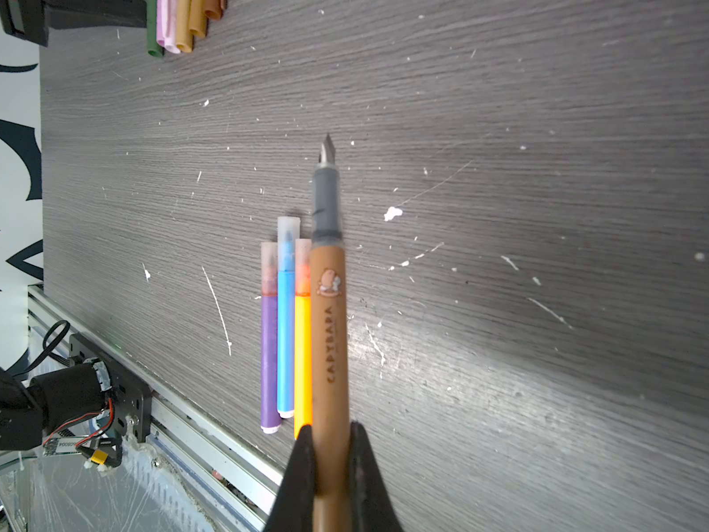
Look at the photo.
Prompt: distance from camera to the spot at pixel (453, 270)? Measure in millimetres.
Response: 162 mm

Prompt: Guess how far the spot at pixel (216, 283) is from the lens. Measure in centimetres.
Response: 25.9 cm

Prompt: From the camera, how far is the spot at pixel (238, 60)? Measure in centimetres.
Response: 23.0 cm

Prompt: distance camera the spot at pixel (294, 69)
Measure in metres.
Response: 0.205 m

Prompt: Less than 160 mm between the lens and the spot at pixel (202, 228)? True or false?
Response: false

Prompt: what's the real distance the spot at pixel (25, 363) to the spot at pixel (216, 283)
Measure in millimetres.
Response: 590 mm

